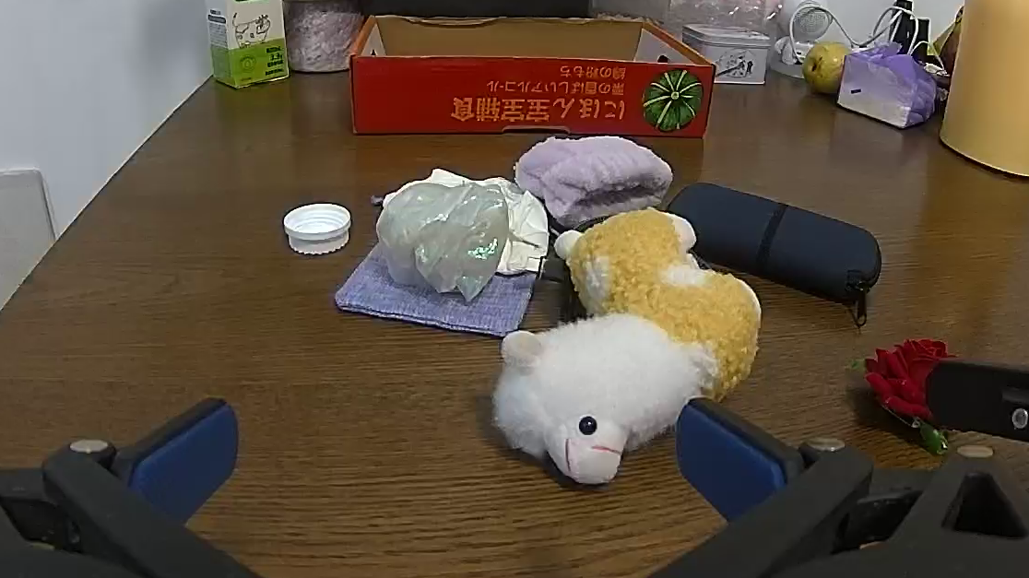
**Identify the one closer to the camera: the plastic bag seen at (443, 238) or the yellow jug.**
plastic bag

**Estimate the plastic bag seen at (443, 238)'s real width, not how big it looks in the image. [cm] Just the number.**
6.5

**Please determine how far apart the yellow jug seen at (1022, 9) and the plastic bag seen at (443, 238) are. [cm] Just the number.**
66.3

